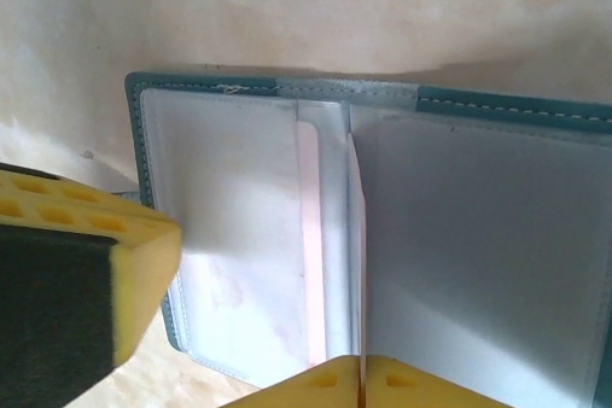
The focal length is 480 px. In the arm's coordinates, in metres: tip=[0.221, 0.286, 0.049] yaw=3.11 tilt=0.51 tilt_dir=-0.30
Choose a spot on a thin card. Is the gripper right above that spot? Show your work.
Thin card: at (359, 255)
Where the gripper would land: (427, 297)
Error right in the image ≈ -0.019 m
Error up in the image ≈ 0.009 m
Image right, in the arm's axes = (cos(yaw), sin(yaw)) = (cos(3.11), sin(3.11)) = (-1.000, 0.032)
Image up, in the arm's axes = (-sin(yaw), cos(yaw)) = (-0.032, -1.000)
Move = error right · image right + error up · image up = -0.019 · (-1.000, 0.032) + 0.009 · (-0.032, -1.000) = (0.019, -0.010) m
Goal = tip + move = (0.221, 0.286) + (0.019, -0.010) = (0.240, 0.276) m
Length of the move = √(0.019² + (-0.010)²) = 0.021 m
Lined up (within 0.02 m)? 0.021 ≥ 0.02, so no
